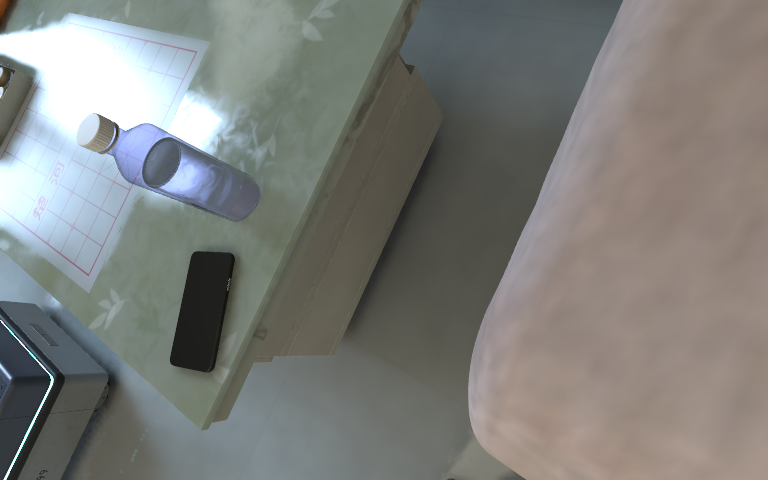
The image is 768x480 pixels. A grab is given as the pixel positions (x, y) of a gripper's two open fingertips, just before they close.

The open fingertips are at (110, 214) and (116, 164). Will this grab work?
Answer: No

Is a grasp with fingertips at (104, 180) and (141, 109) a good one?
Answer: Yes

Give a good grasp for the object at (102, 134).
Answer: [[107, 168], [131, 118]]

